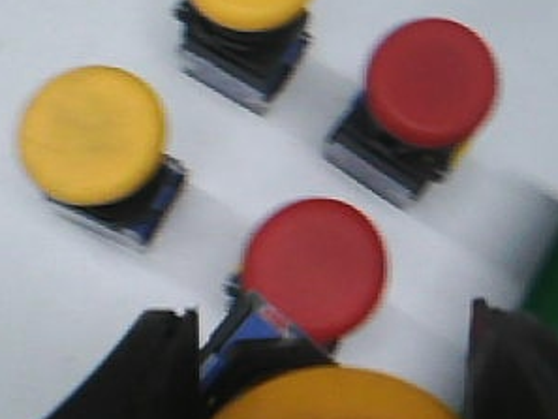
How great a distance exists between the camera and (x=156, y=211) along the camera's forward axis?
288 mm

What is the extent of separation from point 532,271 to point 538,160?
0.132 feet

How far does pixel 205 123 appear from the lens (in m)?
0.32

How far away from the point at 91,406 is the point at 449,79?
0.17m

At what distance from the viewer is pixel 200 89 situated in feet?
1.06

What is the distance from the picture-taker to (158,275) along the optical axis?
0.31m

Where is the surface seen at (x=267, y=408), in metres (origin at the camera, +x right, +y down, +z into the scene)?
(-0.001, 0.023, 0.107)

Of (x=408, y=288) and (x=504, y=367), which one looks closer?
(x=504, y=367)

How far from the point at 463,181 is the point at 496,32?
6.0 centimetres

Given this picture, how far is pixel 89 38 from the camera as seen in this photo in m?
0.33

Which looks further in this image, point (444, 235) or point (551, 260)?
point (444, 235)

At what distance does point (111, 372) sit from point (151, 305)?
0.20 metres

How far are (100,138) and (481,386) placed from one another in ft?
0.48

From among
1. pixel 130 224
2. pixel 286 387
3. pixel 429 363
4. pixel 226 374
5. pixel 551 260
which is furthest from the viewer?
pixel 429 363

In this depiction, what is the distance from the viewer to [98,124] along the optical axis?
24.1cm

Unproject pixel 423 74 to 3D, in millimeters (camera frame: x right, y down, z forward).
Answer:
(40, -37, 249)

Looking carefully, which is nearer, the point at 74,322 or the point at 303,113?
the point at 74,322

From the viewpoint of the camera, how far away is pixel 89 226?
30.1 centimetres

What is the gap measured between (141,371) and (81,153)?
0.464 ft

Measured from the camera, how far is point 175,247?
1.020 feet

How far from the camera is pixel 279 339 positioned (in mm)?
148

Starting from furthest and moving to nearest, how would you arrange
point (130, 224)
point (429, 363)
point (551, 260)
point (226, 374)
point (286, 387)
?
point (429, 363), point (130, 224), point (551, 260), point (226, 374), point (286, 387)

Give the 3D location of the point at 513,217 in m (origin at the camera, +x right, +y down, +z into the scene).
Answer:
(0.082, 0.003, 0.320)
